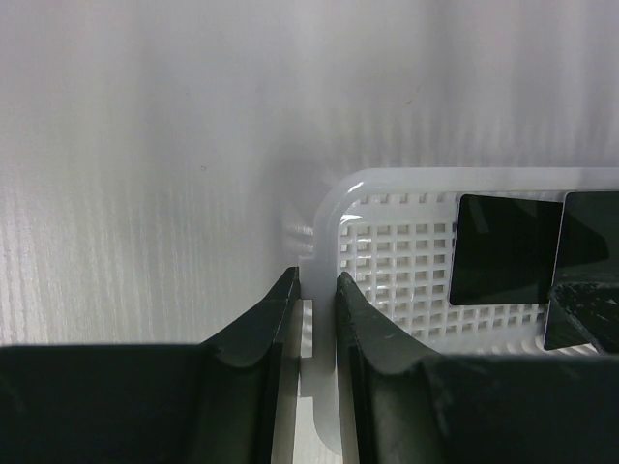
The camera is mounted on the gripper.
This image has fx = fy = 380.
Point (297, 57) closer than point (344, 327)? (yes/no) no
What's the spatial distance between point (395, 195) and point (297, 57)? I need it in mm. 70 millimeters
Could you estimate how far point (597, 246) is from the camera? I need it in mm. 194 millimeters
